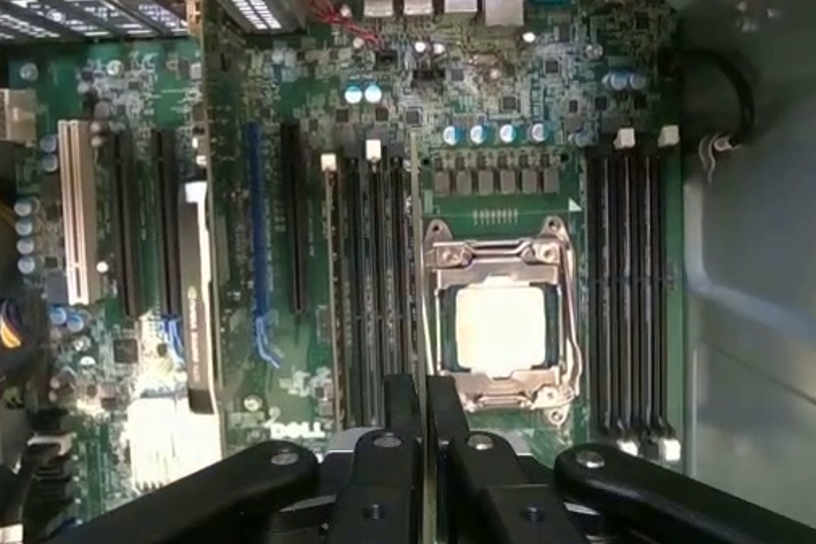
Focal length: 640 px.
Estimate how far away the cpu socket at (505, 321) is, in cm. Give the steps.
Actual span ≈ 6.9 cm
Opposite edges: (431, 326), (575, 317)
Span in the image = √((575 − 431)² + (326 − 317)²) = 144 px
Depth = focal length × actual span / span in the image = 640 × 6.9 / 144 = 30.7 cm
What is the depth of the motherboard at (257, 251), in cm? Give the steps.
Actual span ≈ 31.6 cm
Opposite edges: (25, 274), (678, 212)
Span in the image = √((678 − 25)² + (274 − 212)²) = 656 px
Depth = focal length × actual span / span in the image = 640 × 31.6 / 656 = 30.8 cm
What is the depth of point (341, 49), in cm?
30.1
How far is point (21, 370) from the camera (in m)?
0.25
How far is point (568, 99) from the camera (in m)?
0.30
